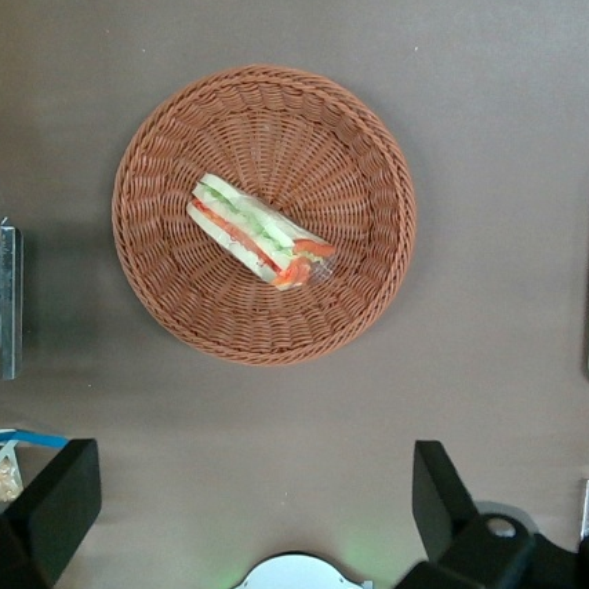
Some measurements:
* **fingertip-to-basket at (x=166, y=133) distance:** 0.407 meters.
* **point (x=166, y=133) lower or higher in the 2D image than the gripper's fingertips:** Higher.
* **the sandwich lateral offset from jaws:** 0.023 meters to the left.
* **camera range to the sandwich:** 0.472 meters.
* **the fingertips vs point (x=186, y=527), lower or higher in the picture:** Higher.
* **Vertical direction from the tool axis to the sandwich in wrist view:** Up.
